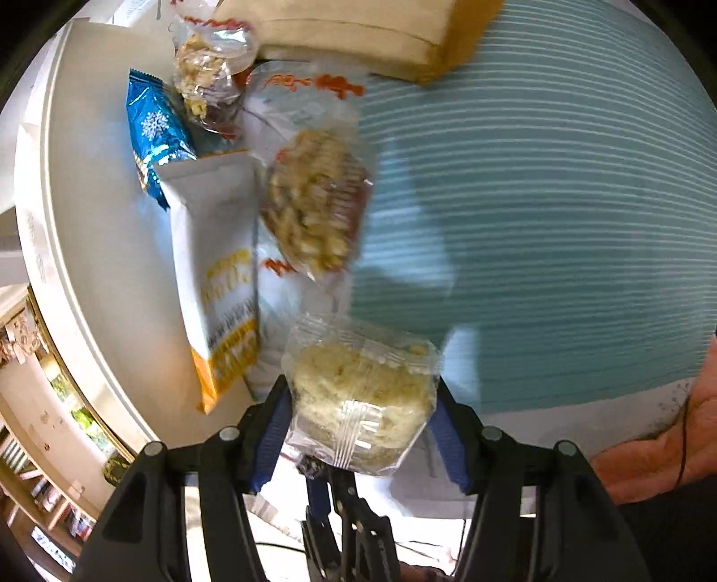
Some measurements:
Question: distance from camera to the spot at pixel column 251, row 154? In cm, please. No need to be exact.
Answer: Roughly 11 centimetres.

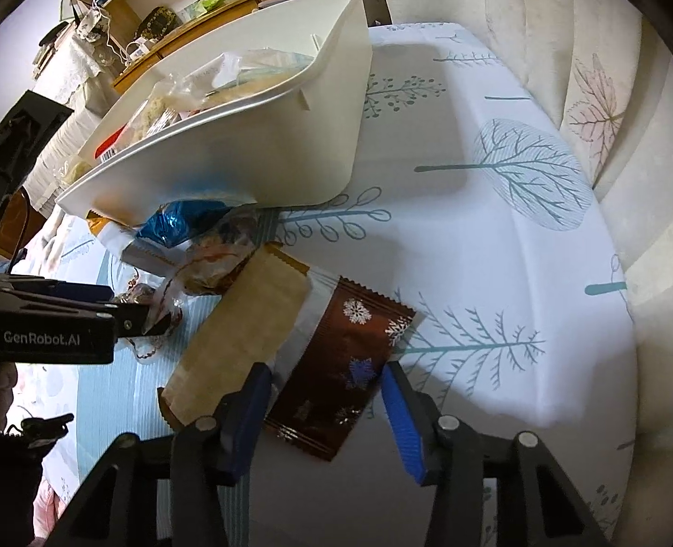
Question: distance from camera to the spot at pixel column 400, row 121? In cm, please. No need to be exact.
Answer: Roughly 19 centimetres.

